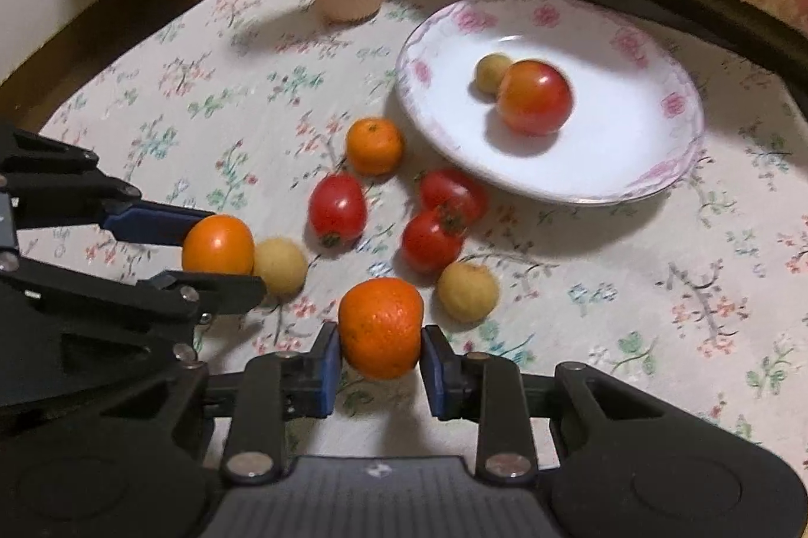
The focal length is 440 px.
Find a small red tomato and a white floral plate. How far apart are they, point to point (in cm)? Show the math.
Small red tomato: at (336, 204), depth ≈ 20.6 cm
White floral plate: at (631, 135), depth ≈ 22.5 cm
Offset across the image ≈ 17.4 cm
Depth offset = 22.5 - 20.6 = 1.9 cm
Straight-line distance = √(offset across the image² + depth offset²) = √(17.4² + 1.9²) = 17.5 cm
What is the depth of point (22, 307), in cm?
7.8
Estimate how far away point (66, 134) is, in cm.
29.5
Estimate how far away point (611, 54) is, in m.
0.25
